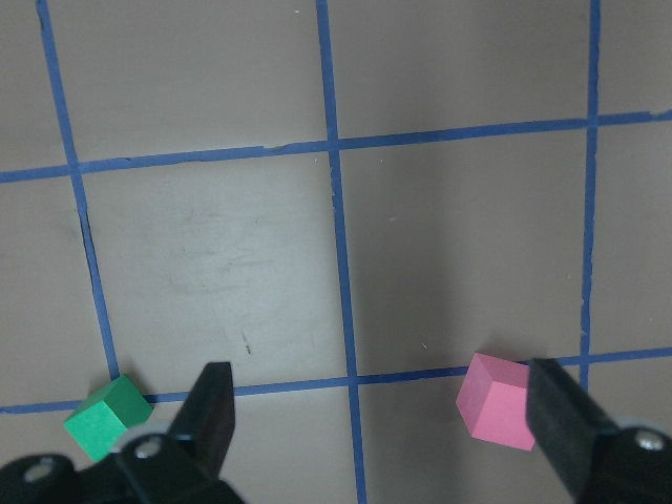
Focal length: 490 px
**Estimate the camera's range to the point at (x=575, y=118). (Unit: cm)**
Measured from the camera, the point at (x=575, y=118) is 44.8cm away.

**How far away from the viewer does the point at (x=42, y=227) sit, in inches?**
Measured from the camera, the point at (x=42, y=227) is 18.0in away.

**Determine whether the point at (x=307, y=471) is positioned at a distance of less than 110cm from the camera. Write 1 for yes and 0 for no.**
1

